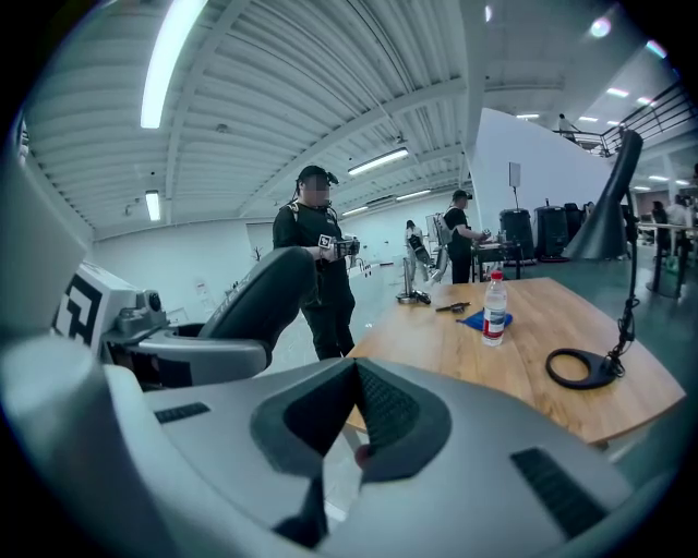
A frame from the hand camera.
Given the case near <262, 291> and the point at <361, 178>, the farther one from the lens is the point at <361, 178>.
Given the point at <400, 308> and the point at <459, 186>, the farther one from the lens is the point at <459, 186>.
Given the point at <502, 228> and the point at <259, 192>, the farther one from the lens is the point at <259, 192>.
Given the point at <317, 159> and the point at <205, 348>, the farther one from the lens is the point at <317, 159>.
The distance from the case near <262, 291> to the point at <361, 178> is 468 cm.
